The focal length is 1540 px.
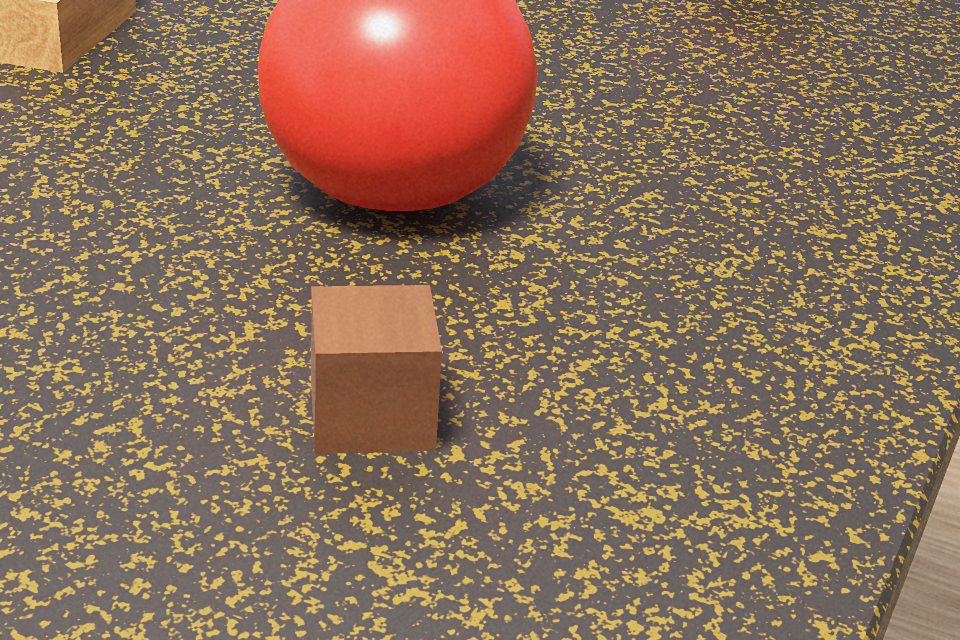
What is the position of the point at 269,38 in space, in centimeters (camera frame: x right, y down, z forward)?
(-6.1, -8.1, 44.5)

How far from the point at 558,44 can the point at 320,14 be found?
180mm

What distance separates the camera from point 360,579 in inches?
13.21

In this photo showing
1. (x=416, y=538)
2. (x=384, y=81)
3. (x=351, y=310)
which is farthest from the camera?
(x=384, y=81)

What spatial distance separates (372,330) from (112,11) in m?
0.264

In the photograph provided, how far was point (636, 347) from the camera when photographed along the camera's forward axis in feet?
1.375

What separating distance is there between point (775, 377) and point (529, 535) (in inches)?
3.80

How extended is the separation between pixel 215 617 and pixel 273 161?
0.683 ft

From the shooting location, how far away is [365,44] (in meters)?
0.424

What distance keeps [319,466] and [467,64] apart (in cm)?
12.8

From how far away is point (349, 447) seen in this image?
1.218 ft

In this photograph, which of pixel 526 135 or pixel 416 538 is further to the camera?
pixel 526 135

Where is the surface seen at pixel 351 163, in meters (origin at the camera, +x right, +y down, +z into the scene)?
(-0.036, -0.044, 0.437)

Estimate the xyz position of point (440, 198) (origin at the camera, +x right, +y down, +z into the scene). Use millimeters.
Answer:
(-12, -36, 452)

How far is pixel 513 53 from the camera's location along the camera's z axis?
44.1cm

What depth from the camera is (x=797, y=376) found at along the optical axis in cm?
41.2

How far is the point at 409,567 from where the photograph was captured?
340 millimetres

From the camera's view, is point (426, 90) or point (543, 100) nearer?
point (426, 90)

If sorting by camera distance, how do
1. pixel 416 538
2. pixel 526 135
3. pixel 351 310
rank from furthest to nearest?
pixel 526 135
pixel 351 310
pixel 416 538

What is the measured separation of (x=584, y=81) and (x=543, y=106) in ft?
0.093

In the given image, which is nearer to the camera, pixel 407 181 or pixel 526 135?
pixel 407 181

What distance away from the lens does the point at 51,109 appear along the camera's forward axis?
0.518 m

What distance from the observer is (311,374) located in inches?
15.38
